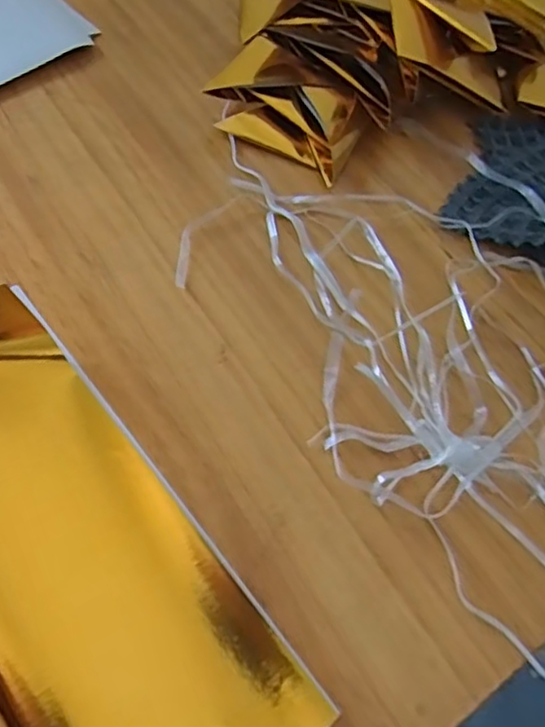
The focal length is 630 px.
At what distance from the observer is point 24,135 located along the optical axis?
0.376 meters

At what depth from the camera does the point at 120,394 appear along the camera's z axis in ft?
1.078

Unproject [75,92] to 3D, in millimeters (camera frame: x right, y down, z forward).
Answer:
(-137, -188, 399)

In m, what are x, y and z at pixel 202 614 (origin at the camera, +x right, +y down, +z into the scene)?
(-0.033, 0.105, 0.299)

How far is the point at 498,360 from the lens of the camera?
0.375 metres

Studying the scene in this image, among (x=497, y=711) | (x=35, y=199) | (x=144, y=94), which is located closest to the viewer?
(x=35, y=199)

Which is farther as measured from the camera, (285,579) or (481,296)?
(481,296)

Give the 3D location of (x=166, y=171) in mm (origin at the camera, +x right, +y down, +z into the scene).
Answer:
(-69, -125, 389)

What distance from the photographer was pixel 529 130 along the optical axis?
43.2cm

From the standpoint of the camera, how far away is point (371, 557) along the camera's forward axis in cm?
32.1

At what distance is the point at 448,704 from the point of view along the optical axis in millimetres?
305

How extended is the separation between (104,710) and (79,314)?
17.9 centimetres

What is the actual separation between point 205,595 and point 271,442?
75 mm

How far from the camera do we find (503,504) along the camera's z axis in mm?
340

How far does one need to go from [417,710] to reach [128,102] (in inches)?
14.57

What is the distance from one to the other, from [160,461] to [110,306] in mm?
89

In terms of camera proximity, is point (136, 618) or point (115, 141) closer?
point (136, 618)

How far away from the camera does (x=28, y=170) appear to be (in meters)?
0.368

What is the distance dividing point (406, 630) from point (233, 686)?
7.8 cm

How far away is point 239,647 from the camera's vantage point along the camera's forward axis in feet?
0.974

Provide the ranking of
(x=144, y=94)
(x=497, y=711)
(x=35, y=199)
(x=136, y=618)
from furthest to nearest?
(x=497, y=711)
(x=144, y=94)
(x=35, y=199)
(x=136, y=618)

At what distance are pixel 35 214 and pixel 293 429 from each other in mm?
195
